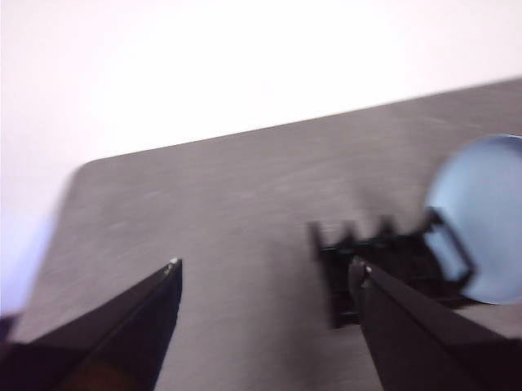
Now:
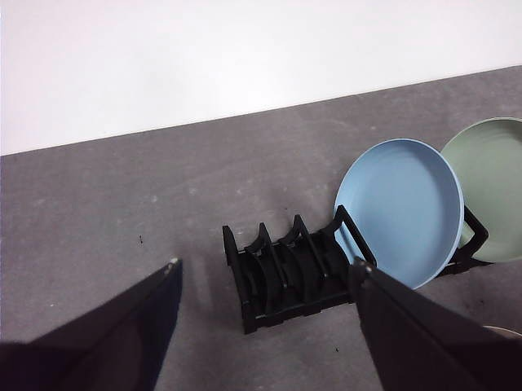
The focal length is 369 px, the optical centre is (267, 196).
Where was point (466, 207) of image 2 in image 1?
out of view
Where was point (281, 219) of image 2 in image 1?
[373, 219]
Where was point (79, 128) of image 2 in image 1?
[183, 130]
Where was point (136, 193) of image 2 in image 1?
[231, 189]
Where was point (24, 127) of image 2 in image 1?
[139, 129]
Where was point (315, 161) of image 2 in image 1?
[407, 161]
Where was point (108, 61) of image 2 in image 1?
[210, 68]
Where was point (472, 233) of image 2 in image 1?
out of view
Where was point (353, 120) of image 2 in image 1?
[452, 117]
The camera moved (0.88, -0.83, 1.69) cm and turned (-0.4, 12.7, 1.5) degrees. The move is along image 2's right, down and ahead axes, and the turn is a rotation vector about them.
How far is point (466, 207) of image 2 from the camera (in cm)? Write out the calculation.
Same point in image 1: out of view, so can't triangulate
Estimated depth ~ 53.0 cm
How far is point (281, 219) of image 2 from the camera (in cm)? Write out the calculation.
Same point in image 1: (373, 219)
Lens distortion: small
Corrected for the turn = (373, 219) rotated by (0.4, -12.7, -1.5) degrees = (289, 214)
Shift in x = 289 - 281 = 8 px, too small to triangulate
Estimated depth ~ 61.4 cm
